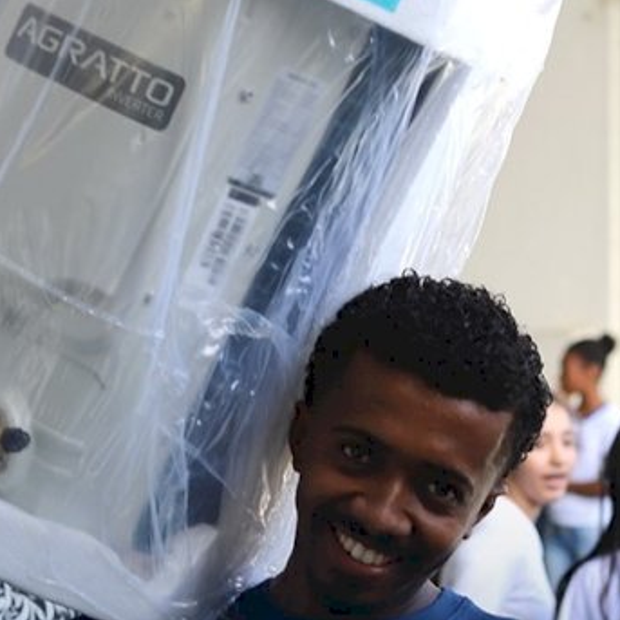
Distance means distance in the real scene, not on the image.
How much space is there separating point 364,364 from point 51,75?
0.36m

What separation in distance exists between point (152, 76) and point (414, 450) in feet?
1.25

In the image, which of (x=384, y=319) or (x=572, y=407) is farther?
(x=572, y=407)

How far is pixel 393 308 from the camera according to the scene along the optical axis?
2.06 m

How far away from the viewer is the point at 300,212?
208cm

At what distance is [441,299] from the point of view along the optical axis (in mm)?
2075

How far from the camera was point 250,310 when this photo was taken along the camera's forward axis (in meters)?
2.09

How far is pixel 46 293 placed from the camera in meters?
2.04

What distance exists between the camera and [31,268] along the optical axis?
204 cm

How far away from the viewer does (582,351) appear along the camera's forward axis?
12.8 m

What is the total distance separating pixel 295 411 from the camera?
212cm

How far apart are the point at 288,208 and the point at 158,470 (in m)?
0.25

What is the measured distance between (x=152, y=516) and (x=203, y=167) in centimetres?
30

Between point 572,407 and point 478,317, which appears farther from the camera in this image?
point 572,407

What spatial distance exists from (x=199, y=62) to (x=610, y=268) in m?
12.5

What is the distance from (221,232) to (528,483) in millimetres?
3385

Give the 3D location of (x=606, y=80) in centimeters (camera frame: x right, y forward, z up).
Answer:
(175, 1439, 136)

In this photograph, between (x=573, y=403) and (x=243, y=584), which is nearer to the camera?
(x=243, y=584)

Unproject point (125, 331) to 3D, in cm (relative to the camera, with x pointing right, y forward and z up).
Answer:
(-15, 203, -2)

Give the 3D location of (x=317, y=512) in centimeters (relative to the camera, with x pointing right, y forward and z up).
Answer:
(1, 204, -17)

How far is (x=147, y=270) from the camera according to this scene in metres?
2.03
